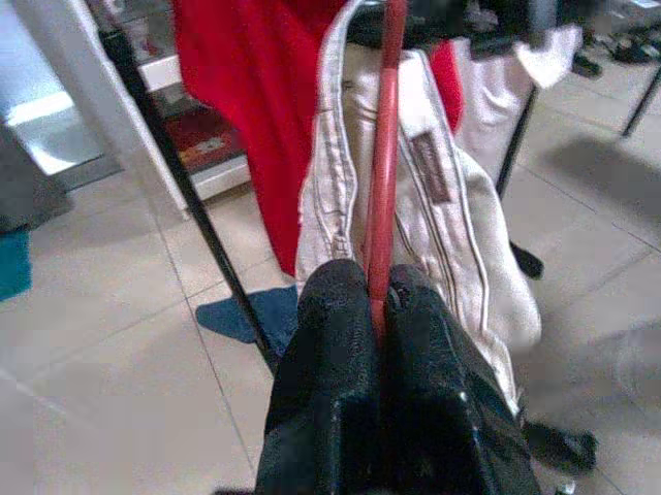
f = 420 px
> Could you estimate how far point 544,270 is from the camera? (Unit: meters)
1.041 m.
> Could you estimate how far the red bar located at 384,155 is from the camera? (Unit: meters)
0.096 m.
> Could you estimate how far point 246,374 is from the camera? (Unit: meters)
0.959 m.
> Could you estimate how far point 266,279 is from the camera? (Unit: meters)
1.128 m.
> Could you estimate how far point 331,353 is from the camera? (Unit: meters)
0.062 m.
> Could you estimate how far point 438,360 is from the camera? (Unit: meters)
0.062 m.
